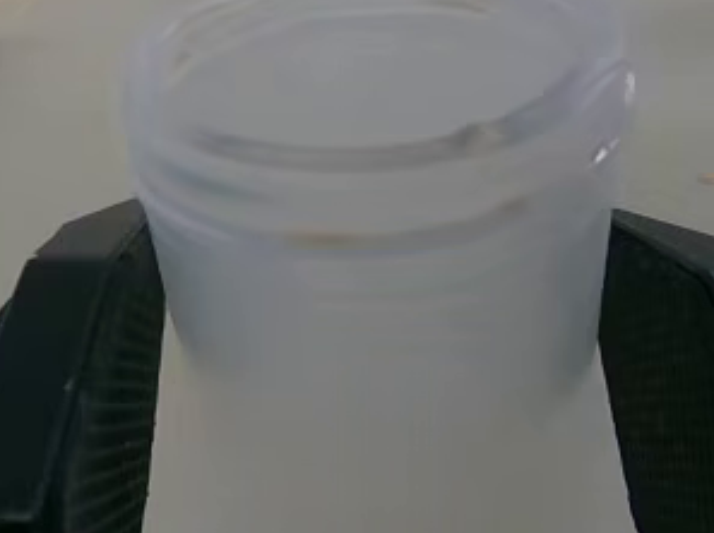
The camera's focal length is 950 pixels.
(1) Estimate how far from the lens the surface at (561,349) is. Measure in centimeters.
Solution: 9.1 centimeters
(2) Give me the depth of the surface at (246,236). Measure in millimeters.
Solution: 79 millimeters
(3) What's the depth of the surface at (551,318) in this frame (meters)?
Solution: 0.088 meters
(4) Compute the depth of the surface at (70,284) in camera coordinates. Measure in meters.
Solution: 0.072 meters
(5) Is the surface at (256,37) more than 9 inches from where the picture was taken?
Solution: no
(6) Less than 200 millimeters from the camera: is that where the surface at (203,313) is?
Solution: yes
